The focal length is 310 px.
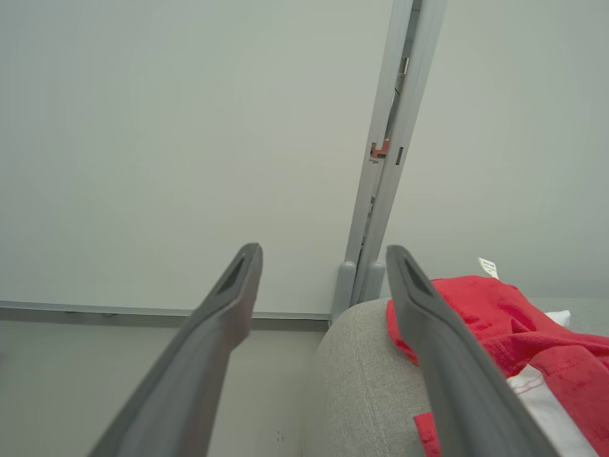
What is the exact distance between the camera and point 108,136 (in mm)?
548

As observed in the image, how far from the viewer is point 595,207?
679mm

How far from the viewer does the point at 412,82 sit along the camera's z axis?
0.544 meters

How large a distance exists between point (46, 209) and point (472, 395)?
761 millimetres

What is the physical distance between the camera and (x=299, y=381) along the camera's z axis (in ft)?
2.238

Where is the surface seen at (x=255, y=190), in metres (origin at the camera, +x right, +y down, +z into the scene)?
(-0.096, -0.075, 0.613)

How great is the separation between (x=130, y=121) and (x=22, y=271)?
42.8 centimetres

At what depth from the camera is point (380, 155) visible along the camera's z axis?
1.988 feet

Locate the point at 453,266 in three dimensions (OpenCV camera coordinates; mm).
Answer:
(355, 91, 730)

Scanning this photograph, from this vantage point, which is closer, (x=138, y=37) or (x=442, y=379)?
(x=442, y=379)

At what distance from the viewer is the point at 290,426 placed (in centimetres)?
59.5

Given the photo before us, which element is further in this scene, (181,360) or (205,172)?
(205,172)

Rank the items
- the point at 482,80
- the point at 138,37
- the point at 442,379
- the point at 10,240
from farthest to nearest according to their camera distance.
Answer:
the point at 10,240
the point at 482,80
the point at 138,37
the point at 442,379

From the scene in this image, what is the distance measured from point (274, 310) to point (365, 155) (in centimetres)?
41.9

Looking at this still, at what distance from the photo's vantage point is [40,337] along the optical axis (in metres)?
0.709

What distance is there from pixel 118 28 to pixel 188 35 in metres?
0.105

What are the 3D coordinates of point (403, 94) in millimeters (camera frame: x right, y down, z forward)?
(179, -241, 554)

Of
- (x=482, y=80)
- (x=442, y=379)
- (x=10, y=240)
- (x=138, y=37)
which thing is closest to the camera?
(x=442, y=379)

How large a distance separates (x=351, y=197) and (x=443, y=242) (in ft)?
0.802

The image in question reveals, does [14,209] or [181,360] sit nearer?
[181,360]

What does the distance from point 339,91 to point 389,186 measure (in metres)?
0.209

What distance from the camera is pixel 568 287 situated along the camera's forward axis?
784mm

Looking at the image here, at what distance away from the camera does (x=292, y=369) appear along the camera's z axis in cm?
70.6
